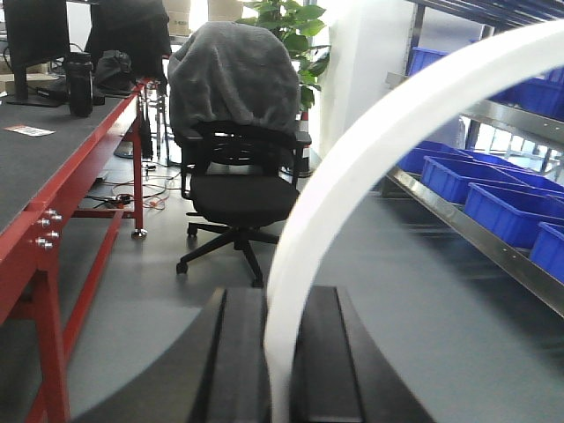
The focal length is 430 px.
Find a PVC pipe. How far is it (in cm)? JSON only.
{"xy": [397, 128], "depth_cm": 7.7}
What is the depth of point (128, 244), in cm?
224.3
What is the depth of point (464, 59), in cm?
7.7
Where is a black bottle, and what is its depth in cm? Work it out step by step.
Pixel: (80, 84)
Edge pixels: (77, 53), (79, 116)
Size in the image = √((79 − 77)² + (116 − 53)²) = 63 px
True size ≈ 20.9 cm
Distance = focal length × true size ÷ size in the image = 430 × 20.9 ÷ 63 = 142.7 cm
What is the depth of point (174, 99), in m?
2.03
